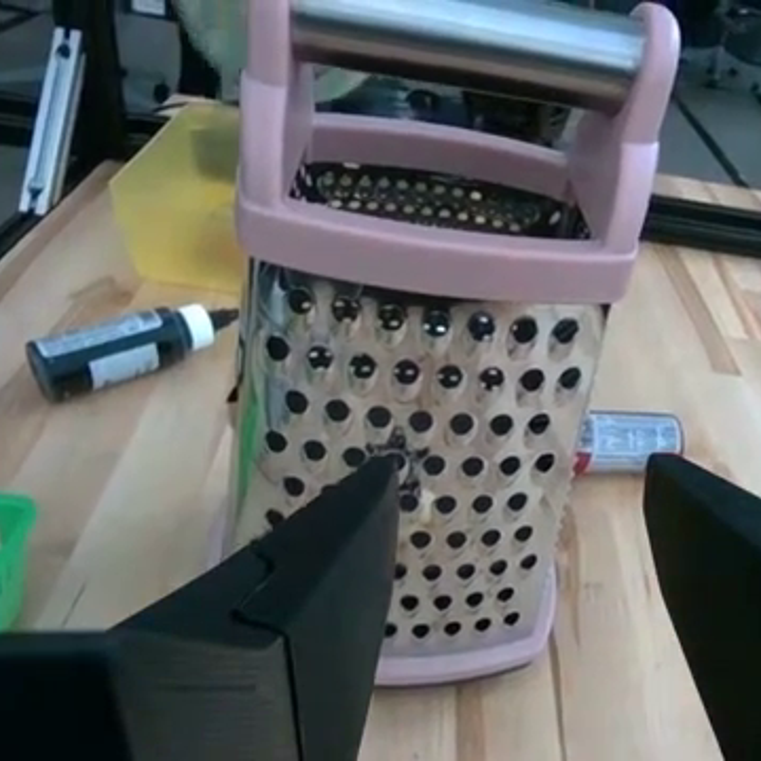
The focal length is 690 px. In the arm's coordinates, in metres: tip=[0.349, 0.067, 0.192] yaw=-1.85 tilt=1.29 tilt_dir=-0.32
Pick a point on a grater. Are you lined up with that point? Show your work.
Grater: at (440, 239)
Spot straight below the gripper: below the image
Error right in the image ≈ -0.019 m
Error up in the image ≈ 0.085 m
Image right, in the arm's axes = (cos(yaw), sin(yaw)) = (cos(-1.85), sin(-1.85)) = (-0.276, -0.961)
Image up, in the arm's axes = (-sin(yaw), cos(yaw)) = (0.961, -0.276)
Move = error right × image right + error up × image up = -0.019 × (-0.276, -0.961) + 0.085 × (0.961, -0.276) = (0.087, -0.005) m
Target = tip + move = (0.349, 0.067) + (0.087, -0.005) = (0.436, 0.062) m
Distance to move = √(0.087² + (-0.005)²) = 0.087 m
Lined up (within 0.02 m)? 0.087 ≥ 0.02, so no
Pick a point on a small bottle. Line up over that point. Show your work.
Small bottle: at (102, 356)
Spot straight below the gripper: below the image
Error right in the image ≈ -0.196 m
Error up in the image ≈ 0.231 m
Image right, in the arm's axes = (cos(yaw), sin(yaw)) = (cos(-1.85), sin(-1.85)) = (-0.276, -0.961)
Image up, in the arm's axes = (-sin(yaw), cos(yaw)) = (0.961, -0.276)
Move = error right × image right + error up × image up = -0.196 × (-0.276, -0.961) + 0.231 × (0.961, -0.276) = (0.276, 0.125) m
Target = tip + move = (0.349, 0.067) + (0.276, 0.125) = (0.625, 0.192) m
Distance to move = √(0.276² + 0.125²) = 0.303 m
Lined up already (within 0.02 m)? 0.303 ≥ 0.02, so no
